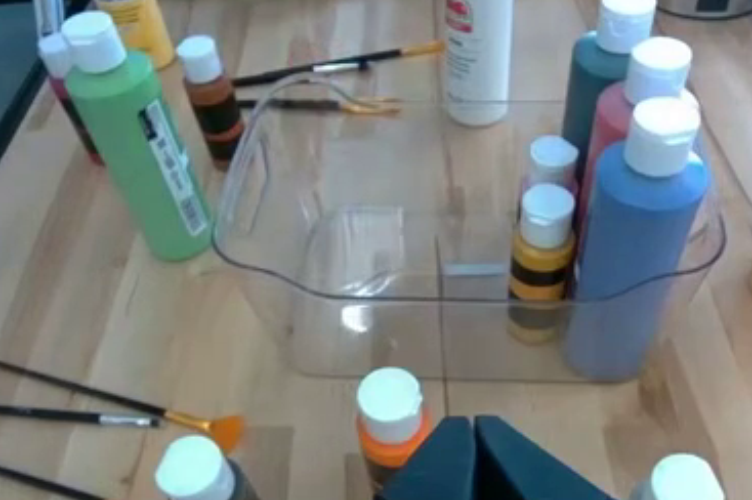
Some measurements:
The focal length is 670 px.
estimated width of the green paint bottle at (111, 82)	0.048 metres
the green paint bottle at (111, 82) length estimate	0.161 metres
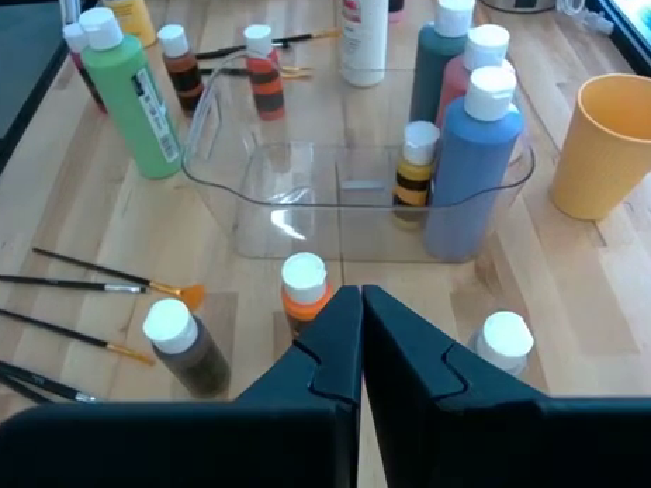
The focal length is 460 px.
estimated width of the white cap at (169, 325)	0.032 metres
